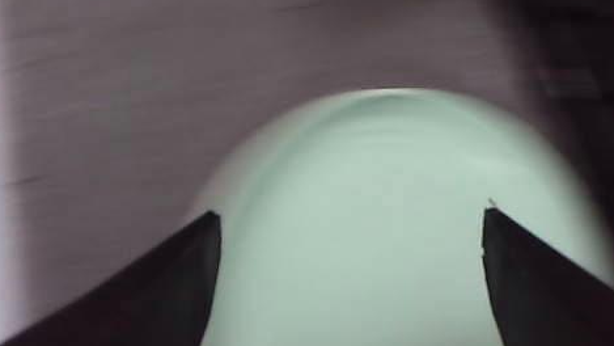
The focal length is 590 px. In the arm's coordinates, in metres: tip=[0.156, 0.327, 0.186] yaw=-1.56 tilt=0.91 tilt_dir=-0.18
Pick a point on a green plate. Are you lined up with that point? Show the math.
Green plate: at (394, 249)
Spot straight below the gripper: (258, 329)
Offset right in the image ≈ 0.062 m
Offset up in the image ≈ 0.038 m
Image right, in the arm's axes = (cos(yaw), sin(yaw)) = (cos(-1.56), sin(-1.56)) = (0.011, -1.000)
Image up, in the arm's axes = (-sin(yaw), cos(yaw)) = (1.000, 0.011)
Move = offset right × image right + offset up × image up = 0.062 × (0.011, -1.000) + 0.038 × (1.000, 0.011) = (0.039, -0.062) m
Goal = tip + move = (0.156, 0.327) + (0.039, -0.062) = (0.195, 0.265) m
Distance to move = √(0.039² + (-0.062)²) = 0.073 m
Lined up (within 0.02 m)? 0.073 ≥ 0.02, so no
